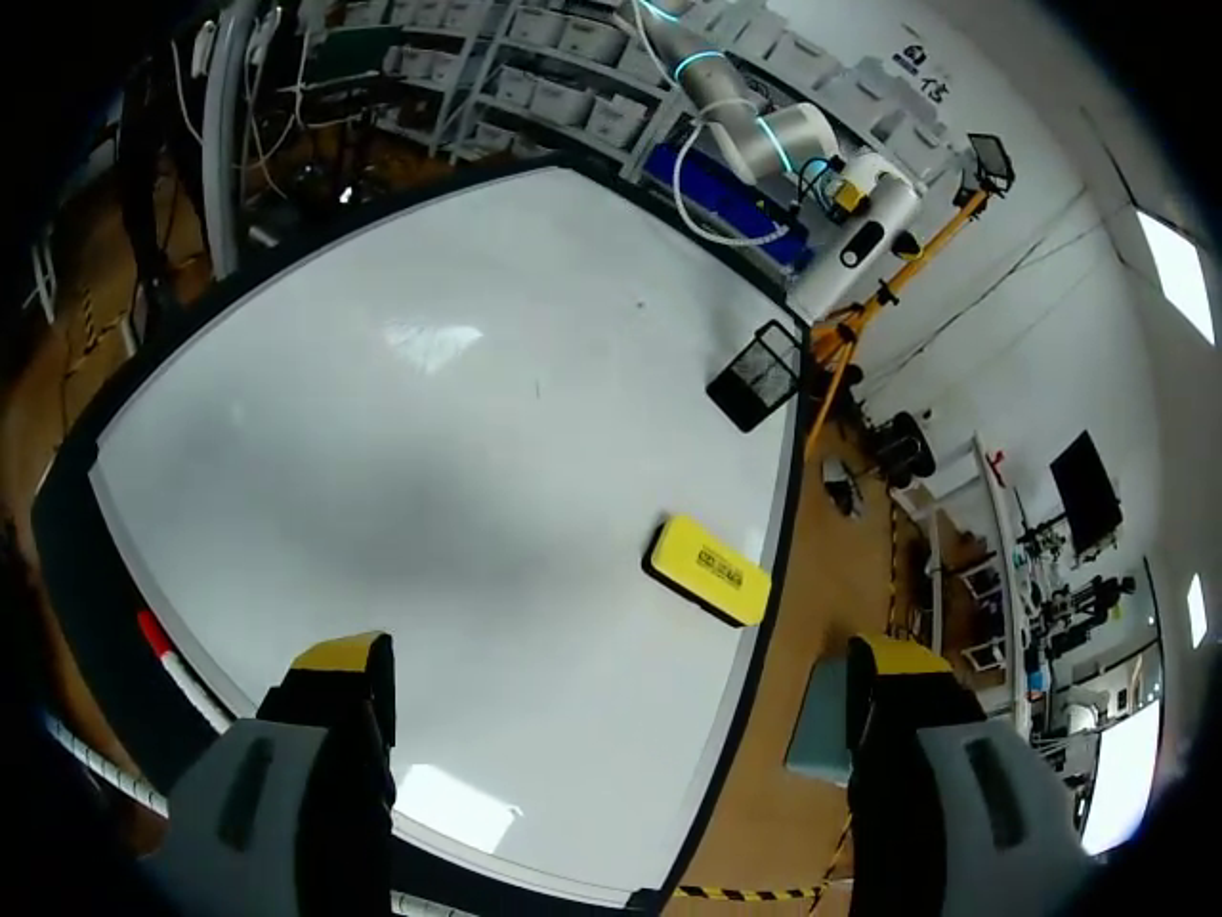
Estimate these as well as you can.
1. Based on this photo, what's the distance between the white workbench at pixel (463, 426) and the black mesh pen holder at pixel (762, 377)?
29.8 cm
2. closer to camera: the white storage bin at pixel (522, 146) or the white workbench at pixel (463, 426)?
The white workbench
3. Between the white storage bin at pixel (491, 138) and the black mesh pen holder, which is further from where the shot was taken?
The white storage bin
